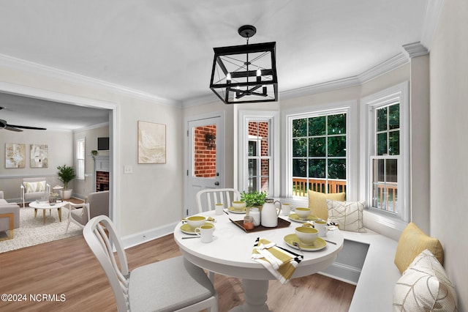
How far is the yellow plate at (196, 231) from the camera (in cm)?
161.5
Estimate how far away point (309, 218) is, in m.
1.896
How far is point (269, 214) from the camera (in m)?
1.722
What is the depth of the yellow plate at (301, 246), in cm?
137.0
